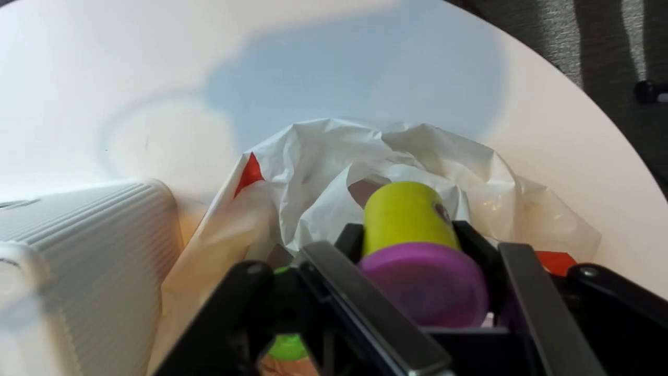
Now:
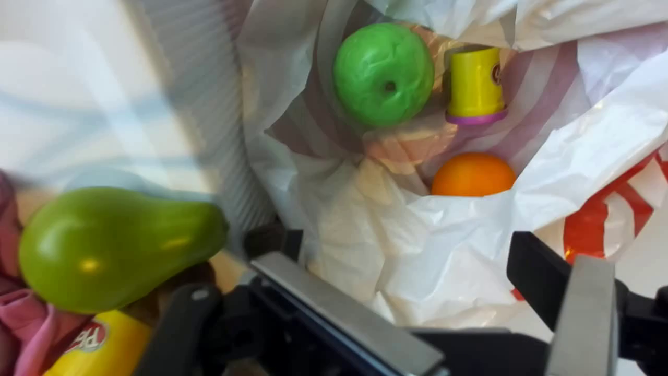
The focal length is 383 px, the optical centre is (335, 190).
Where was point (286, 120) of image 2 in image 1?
hidden
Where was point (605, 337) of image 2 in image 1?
on the gripper
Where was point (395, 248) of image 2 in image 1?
out of view
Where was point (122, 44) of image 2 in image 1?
[33, 335]
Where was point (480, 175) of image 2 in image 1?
out of view
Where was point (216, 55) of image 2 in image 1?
[133, 304]
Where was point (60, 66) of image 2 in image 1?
out of view
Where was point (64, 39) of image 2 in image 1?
out of view
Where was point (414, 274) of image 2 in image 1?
out of view
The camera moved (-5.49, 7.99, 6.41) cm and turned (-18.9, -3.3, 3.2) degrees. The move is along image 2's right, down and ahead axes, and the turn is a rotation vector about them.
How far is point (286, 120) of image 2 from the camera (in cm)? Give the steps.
Same point in image 1: hidden, so can't triangulate
Estimated depth: about 30.8 cm
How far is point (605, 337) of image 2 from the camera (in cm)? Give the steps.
Same point in image 1: it moves with the camera, so can't triangulate
Estimated depth: about 8.5 cm
